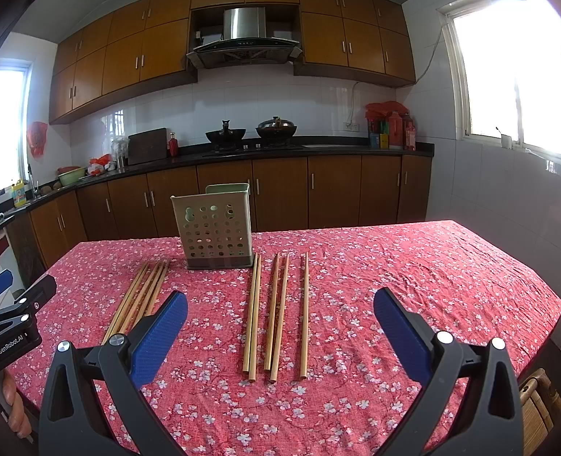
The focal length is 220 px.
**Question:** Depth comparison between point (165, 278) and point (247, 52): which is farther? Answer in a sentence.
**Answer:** It would be point (247, 52).

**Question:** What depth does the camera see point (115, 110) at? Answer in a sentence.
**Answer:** I'd say 1.6 meters.

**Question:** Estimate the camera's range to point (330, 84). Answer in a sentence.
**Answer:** The depth is 1.8 meters.

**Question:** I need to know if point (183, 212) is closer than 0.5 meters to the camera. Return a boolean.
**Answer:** true

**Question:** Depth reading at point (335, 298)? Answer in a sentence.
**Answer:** It's about 0.3 meters away.

